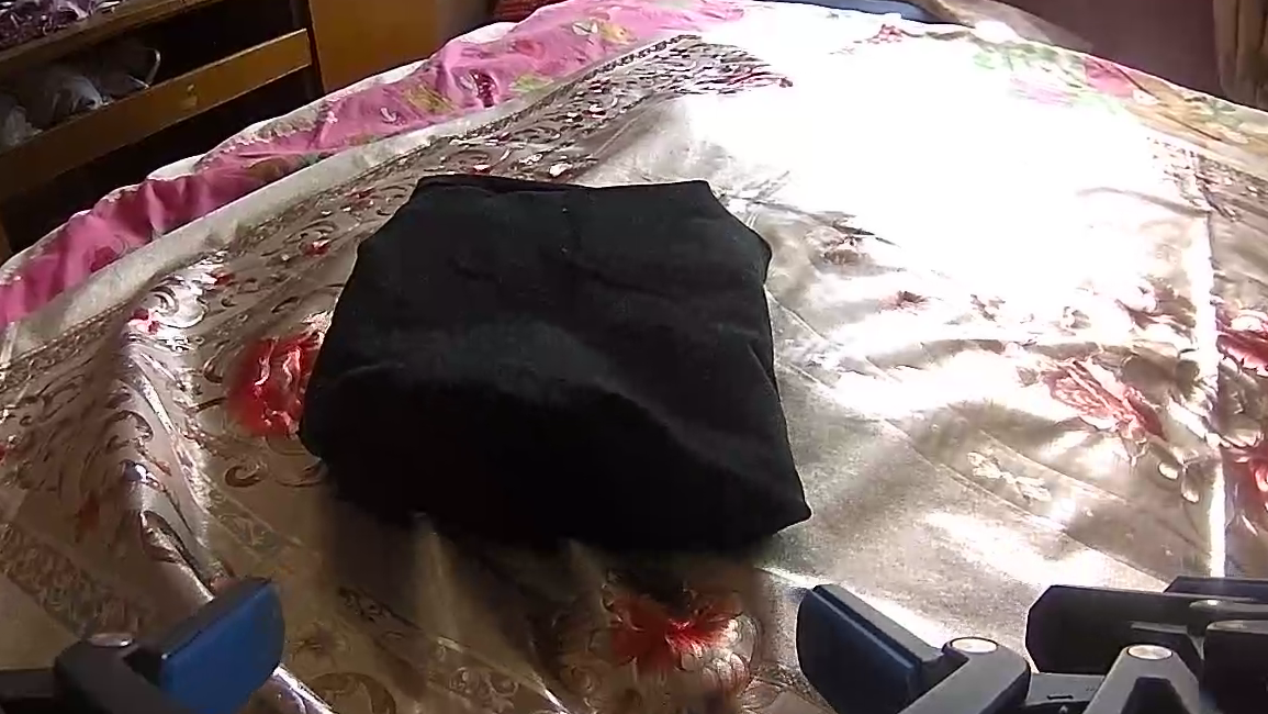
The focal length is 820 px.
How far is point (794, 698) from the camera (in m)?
0.241
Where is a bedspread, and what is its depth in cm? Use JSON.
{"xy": [1089, 318], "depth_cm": 42.5}
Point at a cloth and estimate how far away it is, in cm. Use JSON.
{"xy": [540, 363], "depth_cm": 31.6}
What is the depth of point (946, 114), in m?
0.741
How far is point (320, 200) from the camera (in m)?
0.658
